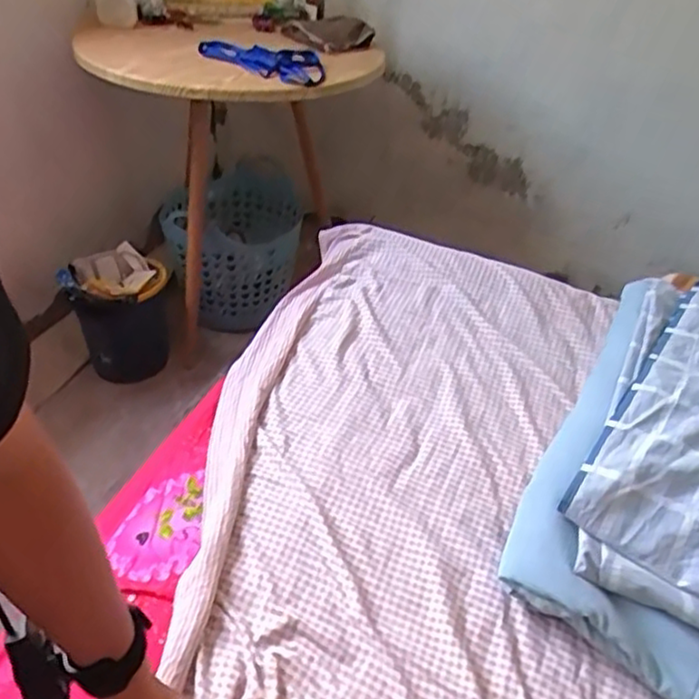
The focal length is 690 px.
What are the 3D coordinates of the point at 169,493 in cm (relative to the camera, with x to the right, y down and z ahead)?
(-23.5, 18.8, 89.7)

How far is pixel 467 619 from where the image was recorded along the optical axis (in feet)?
2.495

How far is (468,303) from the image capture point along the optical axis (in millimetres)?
1193

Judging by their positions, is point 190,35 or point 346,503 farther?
point 190,35

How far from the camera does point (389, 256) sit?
129.0 cm

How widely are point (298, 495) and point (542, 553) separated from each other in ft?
0.994

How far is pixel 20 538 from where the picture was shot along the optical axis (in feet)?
1.297

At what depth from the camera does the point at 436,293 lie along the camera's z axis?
1.215 m

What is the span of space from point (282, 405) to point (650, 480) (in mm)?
504

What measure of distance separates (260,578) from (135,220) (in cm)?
123.9

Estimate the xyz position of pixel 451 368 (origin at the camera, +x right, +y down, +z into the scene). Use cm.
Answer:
(16.0, 3.0, 107.1)

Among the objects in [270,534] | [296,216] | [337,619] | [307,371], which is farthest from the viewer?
[296,216]

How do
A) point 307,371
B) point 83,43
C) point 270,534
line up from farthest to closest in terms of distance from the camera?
point 83,43
point 307,371
point 270,534

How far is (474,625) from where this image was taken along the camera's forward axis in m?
0.757

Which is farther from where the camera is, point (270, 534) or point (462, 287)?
point (462, 287)

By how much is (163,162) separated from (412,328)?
0.914 metres

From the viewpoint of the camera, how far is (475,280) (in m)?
1.231

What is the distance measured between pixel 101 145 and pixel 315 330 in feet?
3.117

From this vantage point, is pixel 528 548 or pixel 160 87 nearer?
pixel 528 548

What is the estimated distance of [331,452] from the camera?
92.7cm

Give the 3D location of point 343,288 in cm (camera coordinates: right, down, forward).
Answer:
(-1.1, -10.9, 122.8)

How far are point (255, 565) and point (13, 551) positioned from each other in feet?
1.412

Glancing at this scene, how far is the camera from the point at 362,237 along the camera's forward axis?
1.355 metres
